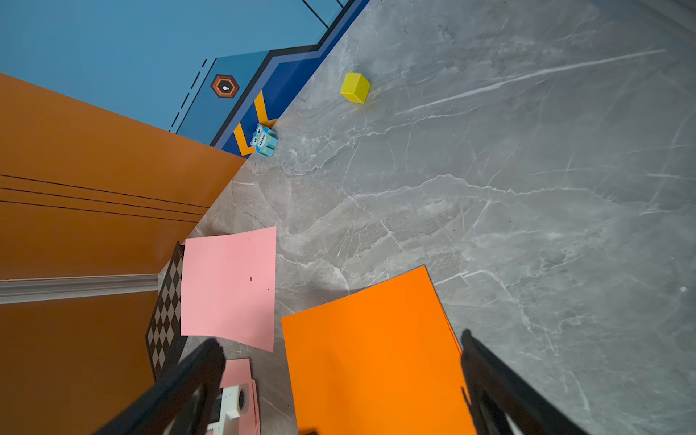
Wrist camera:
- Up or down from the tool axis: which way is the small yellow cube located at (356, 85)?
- Up.
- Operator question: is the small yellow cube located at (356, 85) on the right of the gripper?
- yep
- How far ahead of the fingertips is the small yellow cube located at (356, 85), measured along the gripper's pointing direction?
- Roughly 33.2 centimeters.
